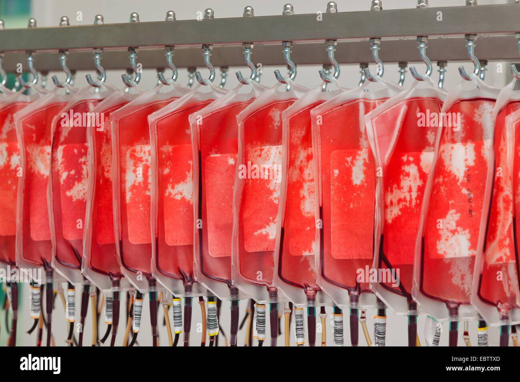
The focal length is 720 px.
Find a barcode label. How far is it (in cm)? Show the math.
Pixel: (299, 326)
Edges: (298, 307), (301, 345)
Size in the image = sqrt((301 - 298)**2 + (345 - 307)**2) = 38 px
True size ~ 3.3 cm
Distance = focal length * true size / size in the image = 720 * 3.3 / 38 = 62.5 cm
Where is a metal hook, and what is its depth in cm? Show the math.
Pixel: (471, 56)
Edges: (468, 80), (471, 34)
Size in the image = sqrt((471 - 468)**2 + (80 - 34)**2) = 46 px
True size ~ 3.7 cm
Distance = focal length * true size / size in the image = 720 * 3.7 / 46 = 57.9 cm
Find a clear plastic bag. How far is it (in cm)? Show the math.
Pixel: (455, 205)
Edges: (437, 319), (474, 76)
Size in the image = sqrt((474 - 437)**2 + (319 - 76)**2) = 246 px
True size ~ 19.5 cm
Distance = focal length * true size / size in the image = 720 * 19.5 / 246 = 57.1 cm
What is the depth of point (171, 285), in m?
0.634
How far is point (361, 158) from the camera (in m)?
0.591
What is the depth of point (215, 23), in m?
0.609
